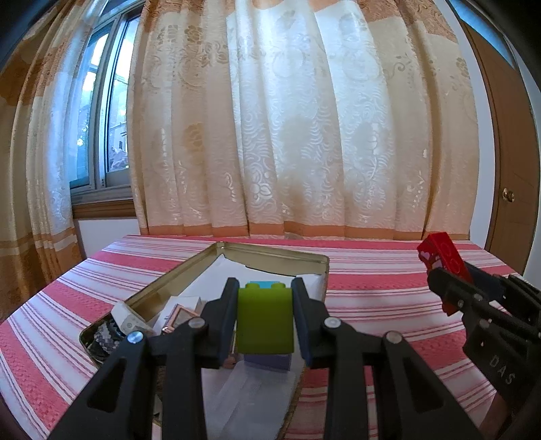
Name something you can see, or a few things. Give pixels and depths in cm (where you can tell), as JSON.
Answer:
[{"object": "open gold tin tray", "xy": [271, 256], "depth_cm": 34.3}, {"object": "wooden door", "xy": [514, 190]}, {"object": "green toy brick", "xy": [263, 318], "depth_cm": 10.2}, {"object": "dark bracelet", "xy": [105, 336]}, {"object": "white box", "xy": [126, 318], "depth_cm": 14.1}, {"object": "red brick", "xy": [441, 255], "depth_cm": 10.9}]

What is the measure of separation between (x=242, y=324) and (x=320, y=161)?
1.378 feet

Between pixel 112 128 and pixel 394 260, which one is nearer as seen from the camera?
pixel 394 260

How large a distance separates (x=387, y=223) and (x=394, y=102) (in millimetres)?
334

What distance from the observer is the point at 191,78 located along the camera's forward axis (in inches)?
15.46

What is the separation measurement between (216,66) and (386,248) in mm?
606

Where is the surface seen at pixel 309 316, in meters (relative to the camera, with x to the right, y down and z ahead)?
(0.019, 0.037, 0.083)

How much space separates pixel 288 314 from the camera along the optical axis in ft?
0.34

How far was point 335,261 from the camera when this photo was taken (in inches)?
15.59

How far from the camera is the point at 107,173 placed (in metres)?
0.66

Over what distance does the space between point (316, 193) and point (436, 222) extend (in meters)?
0.40

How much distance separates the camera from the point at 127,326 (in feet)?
0.46

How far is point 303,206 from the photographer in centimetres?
49.8

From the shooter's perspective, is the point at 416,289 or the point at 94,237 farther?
the point at 94,237

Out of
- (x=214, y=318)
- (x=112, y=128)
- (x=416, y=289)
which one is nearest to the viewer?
(x=214, y=318)

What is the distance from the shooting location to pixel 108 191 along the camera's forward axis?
0.62m

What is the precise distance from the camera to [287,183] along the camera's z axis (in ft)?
1.62

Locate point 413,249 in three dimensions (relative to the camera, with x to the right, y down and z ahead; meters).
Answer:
(0.384, 0.045, 0.431)
